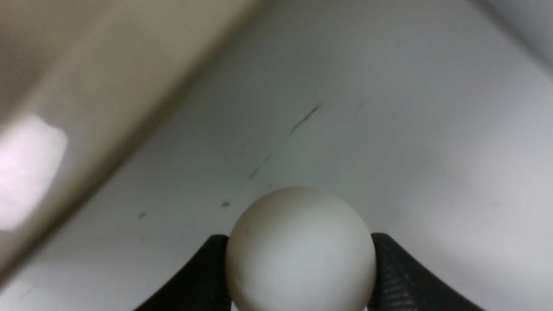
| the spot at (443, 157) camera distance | 149 mm. |
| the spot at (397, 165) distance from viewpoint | 148 mm. |
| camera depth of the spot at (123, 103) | 144 mm. |
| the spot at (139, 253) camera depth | 141 mm. |
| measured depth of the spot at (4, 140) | 141 mm. |
